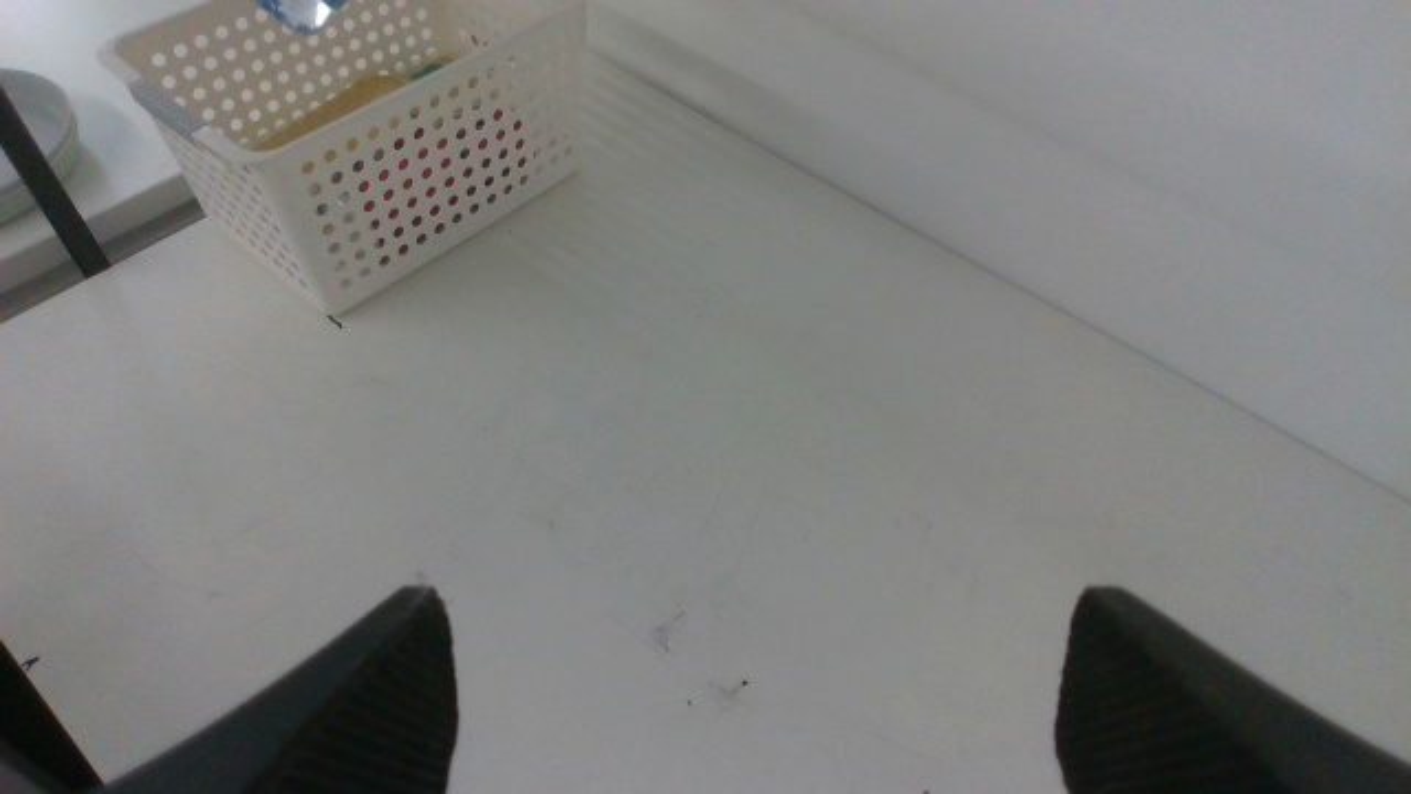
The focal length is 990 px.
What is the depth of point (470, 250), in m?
0.73
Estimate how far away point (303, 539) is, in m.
0.57
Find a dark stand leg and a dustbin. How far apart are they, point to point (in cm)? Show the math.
Dark stand leg: pixel (45, 188), depth ≈ 63.6 cm
Dustbin: pixel (378, 188), depth ≈ 62.2 cm
Offset across the image ≈ 21.6 cm
Depth offset = 63.6 − 62.2 = 1.4 cm
Distance = √(offset across the image² + depth offset²) = √(21.6² + 1.4²) = 21.6 cm
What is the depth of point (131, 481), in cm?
58.9
